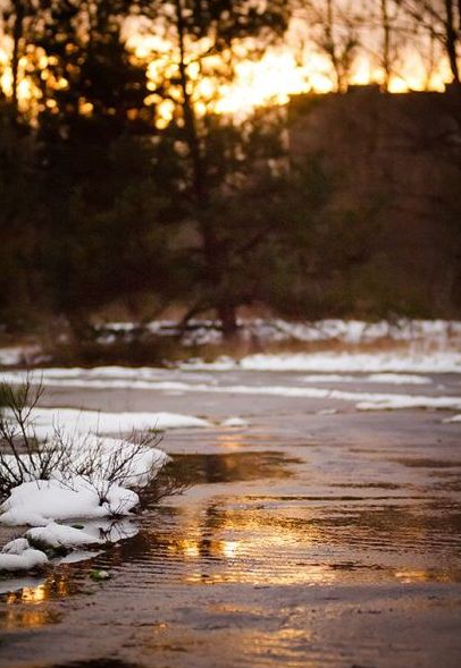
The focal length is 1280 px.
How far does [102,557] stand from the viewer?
27.9 ft

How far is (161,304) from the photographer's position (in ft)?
118

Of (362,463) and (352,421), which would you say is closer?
(362,463)

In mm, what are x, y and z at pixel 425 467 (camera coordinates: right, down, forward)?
(2057, 1415, 13516)

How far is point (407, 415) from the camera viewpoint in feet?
64.8

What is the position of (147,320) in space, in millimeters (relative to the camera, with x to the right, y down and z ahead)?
(-2330, -380, 35672)

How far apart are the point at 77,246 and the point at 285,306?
20.6 ft

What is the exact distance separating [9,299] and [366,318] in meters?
13.5

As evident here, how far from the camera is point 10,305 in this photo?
26078 mm

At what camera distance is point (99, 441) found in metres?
11.9

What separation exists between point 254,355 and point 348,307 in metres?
2.97

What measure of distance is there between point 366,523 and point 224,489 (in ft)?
7.75

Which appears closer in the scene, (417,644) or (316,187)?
(417,644)

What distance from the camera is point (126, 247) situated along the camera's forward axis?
35198mm

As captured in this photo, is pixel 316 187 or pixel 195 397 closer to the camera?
pixel 195 397

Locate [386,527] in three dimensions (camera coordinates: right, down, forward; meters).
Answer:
(1.18, 1.47, 9.70)

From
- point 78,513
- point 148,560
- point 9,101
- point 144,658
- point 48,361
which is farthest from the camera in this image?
point 9,101

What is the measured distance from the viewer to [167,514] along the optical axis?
34.3 feet

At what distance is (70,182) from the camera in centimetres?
3812

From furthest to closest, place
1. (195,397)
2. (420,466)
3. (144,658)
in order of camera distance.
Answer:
1. (195,397)
2. (420,466)
3. (144,658)

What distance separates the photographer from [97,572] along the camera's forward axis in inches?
310

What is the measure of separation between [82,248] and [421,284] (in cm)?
1428

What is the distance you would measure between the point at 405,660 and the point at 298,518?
168 inches
